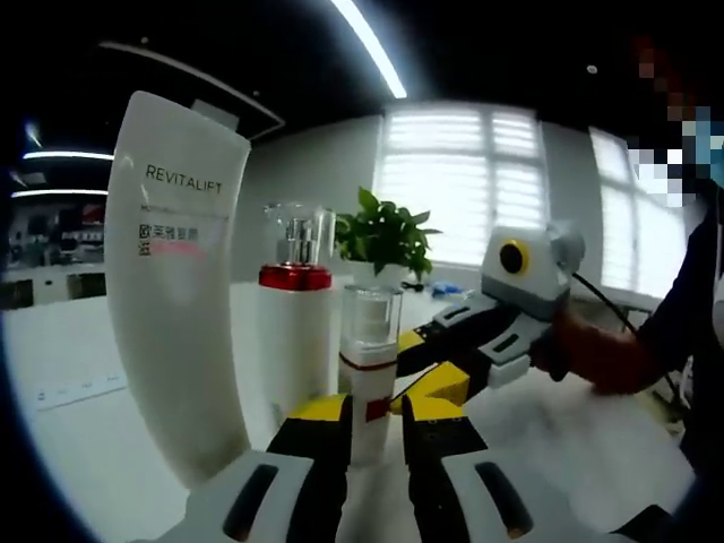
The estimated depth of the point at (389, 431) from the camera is 7 inches.
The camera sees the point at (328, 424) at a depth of 3 inches.
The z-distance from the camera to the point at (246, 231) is 118 inches.
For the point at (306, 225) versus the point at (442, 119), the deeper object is the point at (442, 119).
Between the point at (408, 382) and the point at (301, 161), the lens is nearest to the point at (408, 382).
